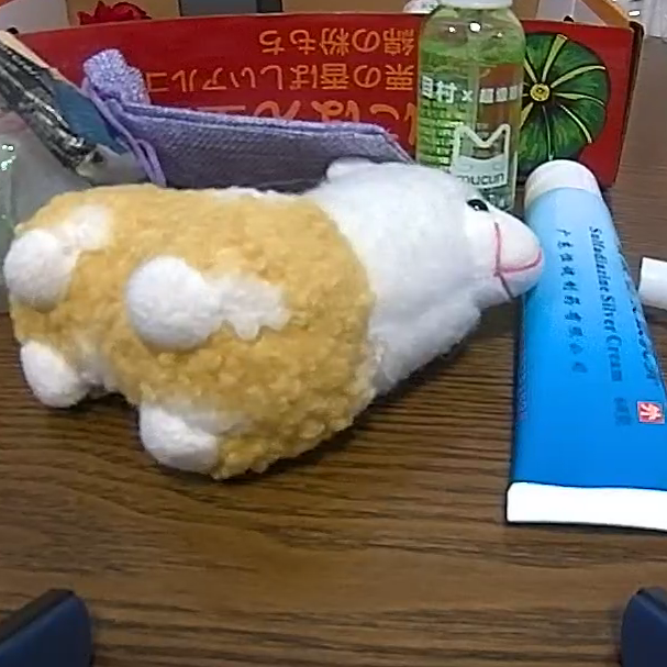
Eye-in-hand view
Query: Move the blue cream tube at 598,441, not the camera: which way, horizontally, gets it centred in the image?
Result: left
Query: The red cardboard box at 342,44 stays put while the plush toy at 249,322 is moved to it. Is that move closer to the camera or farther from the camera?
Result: farther
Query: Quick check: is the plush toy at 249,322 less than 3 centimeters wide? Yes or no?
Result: No
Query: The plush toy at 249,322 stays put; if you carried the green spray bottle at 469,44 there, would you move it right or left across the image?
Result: left
